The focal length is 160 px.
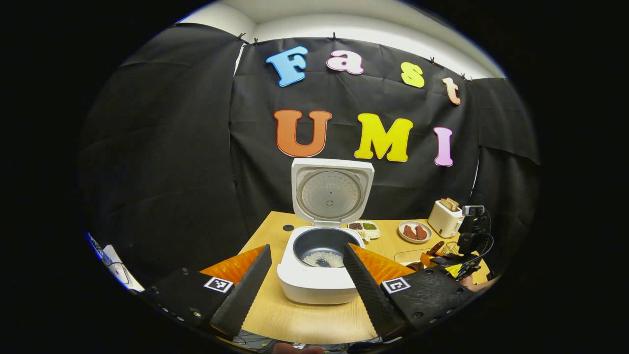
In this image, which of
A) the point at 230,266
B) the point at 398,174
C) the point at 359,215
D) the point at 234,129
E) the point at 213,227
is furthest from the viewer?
the point at 398,174

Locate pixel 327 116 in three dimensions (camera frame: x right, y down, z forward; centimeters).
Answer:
(7.2, -38.2, 76.8)

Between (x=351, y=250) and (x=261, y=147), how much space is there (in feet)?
2.564

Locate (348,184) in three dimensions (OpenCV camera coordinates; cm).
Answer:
(9.5, 1.5, 42.1)

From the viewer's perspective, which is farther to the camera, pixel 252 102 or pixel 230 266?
pixel 252 102

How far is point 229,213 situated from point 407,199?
1.064 metres

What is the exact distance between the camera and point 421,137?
0.730 metres

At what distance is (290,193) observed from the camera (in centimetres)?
86.9

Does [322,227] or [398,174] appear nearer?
[322,227]

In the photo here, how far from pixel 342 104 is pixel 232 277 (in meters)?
0.874

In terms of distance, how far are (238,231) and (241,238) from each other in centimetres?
7.7

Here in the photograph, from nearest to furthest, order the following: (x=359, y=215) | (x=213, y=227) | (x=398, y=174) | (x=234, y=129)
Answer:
(x=359, y=215) < (x=213, y=227) < (x=234, y=129) < (x=398, y=174)

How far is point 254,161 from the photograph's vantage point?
803mm

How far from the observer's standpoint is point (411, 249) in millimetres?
505

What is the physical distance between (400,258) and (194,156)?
3.163 ft

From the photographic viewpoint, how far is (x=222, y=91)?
576mm

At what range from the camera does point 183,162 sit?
474 millimetres

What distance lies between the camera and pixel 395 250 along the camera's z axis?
516 mm

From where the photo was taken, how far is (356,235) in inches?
18.01

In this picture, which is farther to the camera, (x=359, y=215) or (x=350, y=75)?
(x=350, y=75)

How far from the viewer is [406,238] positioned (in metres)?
0.561

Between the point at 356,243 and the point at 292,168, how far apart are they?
0.305 meters

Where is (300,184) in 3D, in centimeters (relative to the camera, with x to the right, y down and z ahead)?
(-3.4, 1.5, 42.8)
